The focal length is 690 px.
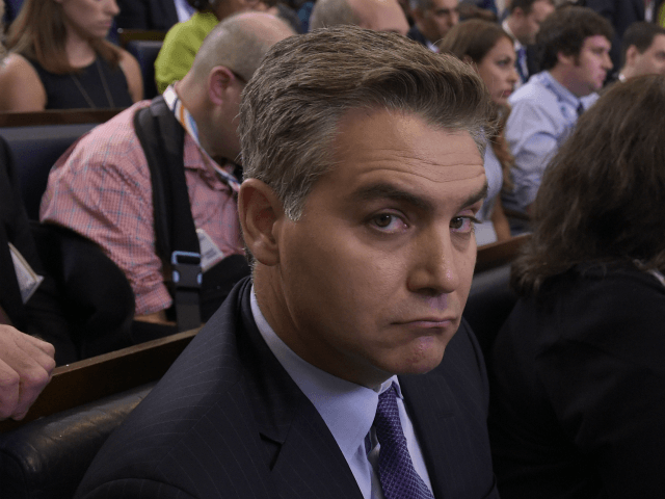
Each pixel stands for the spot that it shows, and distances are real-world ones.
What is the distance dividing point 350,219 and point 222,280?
1.13 metres

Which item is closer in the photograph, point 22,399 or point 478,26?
point 22,399

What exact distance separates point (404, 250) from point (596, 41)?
11.6 feet

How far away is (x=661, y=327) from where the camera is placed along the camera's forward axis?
1147 mm

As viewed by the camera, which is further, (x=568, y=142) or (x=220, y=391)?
(x=568, y=142)

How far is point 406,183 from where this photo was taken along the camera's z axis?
72cm

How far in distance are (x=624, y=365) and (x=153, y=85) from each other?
289 cm

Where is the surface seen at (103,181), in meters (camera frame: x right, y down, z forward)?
(-0.58, -0.17, 1.74)

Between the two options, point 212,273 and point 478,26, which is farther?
point 478,26

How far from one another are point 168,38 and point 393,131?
96.4 inches

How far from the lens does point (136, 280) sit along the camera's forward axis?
174 cm

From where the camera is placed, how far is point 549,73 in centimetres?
375

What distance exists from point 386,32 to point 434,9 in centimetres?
374

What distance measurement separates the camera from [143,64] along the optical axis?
3.44 metres

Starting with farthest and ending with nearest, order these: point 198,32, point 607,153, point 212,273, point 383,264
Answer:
point 198,32, point 212,273, point 607,153, point 383,264

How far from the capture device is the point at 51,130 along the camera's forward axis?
2.03 m

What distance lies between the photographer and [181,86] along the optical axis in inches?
78.3

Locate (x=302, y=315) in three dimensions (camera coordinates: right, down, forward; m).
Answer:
(-0.03, 0.07, 0.76)

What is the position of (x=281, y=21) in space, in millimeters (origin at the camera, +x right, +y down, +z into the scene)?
(-149, -659, 1980)

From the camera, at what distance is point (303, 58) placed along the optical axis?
30.2 inches

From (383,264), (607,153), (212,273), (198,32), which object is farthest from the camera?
(198,32)

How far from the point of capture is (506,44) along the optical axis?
327cm

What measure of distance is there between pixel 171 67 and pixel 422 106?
2.36m
